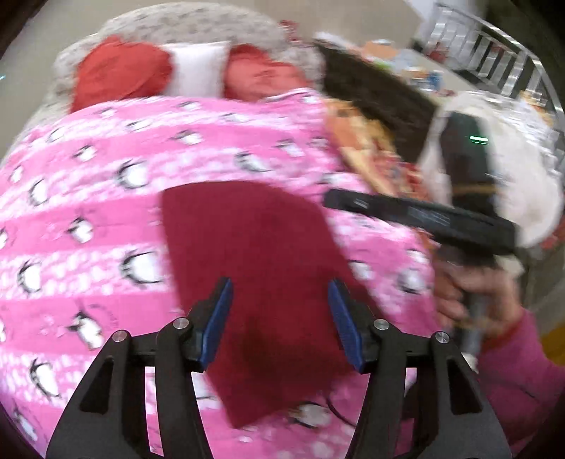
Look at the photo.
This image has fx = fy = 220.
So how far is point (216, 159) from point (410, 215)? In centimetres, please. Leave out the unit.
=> 27.1
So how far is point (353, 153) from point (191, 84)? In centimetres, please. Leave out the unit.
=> 59.7
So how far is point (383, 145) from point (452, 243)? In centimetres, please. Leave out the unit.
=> 57.4
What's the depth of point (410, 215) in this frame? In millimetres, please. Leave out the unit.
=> 124
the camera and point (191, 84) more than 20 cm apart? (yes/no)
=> yes
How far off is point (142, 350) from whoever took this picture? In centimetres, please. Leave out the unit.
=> 6.1
